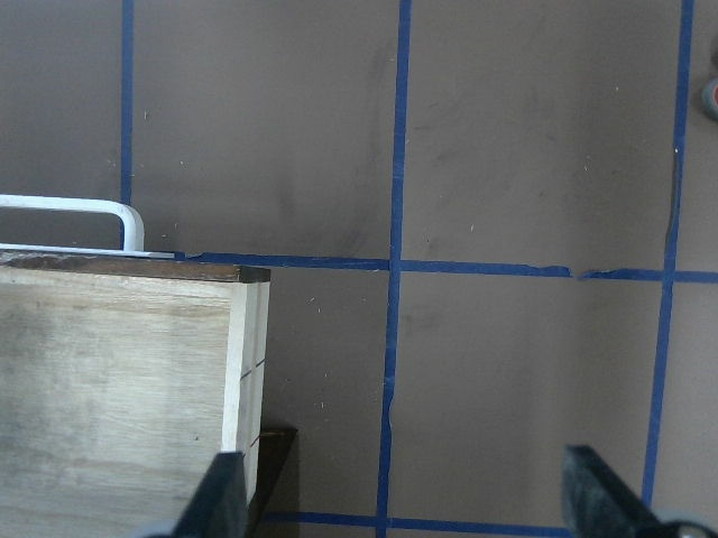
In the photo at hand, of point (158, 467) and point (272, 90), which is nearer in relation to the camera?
point (158, 467)

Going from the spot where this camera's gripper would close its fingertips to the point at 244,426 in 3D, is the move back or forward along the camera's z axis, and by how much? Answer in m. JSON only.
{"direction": "forward", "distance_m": 0.157}

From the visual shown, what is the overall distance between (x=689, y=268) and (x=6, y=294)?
539mm

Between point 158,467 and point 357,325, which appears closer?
point 158,467

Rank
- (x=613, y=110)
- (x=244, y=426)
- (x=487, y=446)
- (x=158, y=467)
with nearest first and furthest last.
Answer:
(x=244, y=426)
(x=158, y=467)
(x=613, y=110)
(x=487, y=446)

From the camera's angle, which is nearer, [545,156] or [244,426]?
[244,426]

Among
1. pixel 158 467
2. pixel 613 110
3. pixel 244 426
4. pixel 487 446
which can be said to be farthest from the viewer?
pixel 487 446

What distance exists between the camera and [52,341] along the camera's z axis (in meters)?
0.357

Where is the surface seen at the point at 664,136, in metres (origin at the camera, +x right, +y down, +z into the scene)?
(0.259, -0.115, 0.442)

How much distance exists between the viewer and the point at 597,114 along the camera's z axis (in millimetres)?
443

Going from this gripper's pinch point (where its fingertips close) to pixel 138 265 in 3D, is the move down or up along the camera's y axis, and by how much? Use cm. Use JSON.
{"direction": "up", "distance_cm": 6.1}

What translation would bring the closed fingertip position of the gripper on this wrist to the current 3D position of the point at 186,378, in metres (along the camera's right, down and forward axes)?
(-0.130, 0.015, 0.193)

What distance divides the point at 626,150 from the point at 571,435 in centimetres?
25.5

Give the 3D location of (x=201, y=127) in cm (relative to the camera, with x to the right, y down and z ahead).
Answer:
(-14.0, -12.7, 45.9)

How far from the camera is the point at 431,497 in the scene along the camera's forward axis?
1.571 feet

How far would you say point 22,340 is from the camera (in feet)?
1.176

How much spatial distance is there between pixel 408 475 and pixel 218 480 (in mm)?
385

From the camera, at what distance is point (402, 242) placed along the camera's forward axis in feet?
1.509

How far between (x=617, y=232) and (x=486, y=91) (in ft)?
0.547

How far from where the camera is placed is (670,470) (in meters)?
0.467

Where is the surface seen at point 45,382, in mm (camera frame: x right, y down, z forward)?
(-217, 77, 357)

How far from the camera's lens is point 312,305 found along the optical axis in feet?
1.538

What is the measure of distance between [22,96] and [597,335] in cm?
55.4

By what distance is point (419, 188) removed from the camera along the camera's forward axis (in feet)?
1.494

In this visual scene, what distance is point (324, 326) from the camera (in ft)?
1.541

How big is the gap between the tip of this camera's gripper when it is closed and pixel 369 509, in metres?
0.361

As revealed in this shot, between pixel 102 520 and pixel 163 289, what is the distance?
7.07 inches
